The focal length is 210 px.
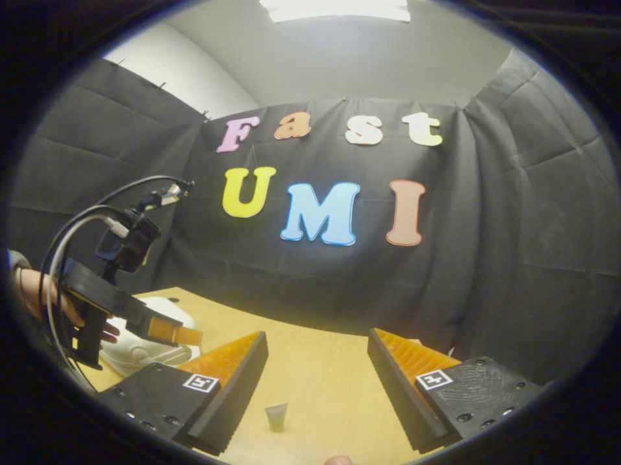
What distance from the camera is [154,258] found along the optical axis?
104.9 centimetres

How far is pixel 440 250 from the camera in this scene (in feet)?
2.382

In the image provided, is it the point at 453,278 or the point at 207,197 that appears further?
the point at 207,197

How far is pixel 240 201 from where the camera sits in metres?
1.021

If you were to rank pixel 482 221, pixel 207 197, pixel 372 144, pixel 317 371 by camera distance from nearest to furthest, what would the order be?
1. pixel 317 371
2. pixel 482 221
3. pixel 372 144
4. pixel 207 197

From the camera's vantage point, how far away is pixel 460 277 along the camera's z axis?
66.8 cm

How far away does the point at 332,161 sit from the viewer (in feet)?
3.045

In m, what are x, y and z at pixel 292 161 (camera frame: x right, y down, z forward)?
(-0.092, -0.410, 0.987)

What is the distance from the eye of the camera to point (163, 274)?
1.097 meters

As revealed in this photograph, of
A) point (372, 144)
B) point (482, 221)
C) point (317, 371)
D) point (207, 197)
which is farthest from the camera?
point (207, 197)

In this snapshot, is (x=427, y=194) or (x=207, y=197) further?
(x=207, y=197)

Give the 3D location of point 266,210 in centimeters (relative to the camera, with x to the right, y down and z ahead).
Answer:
(-21.3, -12.2, 97.2)

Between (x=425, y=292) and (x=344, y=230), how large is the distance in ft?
1.510

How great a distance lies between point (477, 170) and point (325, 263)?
0.868 meters

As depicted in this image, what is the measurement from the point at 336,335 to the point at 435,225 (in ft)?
2.069

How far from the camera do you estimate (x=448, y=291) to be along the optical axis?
0.680 meters

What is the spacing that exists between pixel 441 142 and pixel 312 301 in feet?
3.474

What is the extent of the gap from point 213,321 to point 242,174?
0.842 metres

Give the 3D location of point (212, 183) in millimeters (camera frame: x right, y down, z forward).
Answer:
(-581, -330, 1100)

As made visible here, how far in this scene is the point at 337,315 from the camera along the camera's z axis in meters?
0.806

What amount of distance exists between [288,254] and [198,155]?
3.426ft

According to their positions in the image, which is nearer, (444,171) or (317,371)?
(317,371)

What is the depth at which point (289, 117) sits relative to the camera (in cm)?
106.0
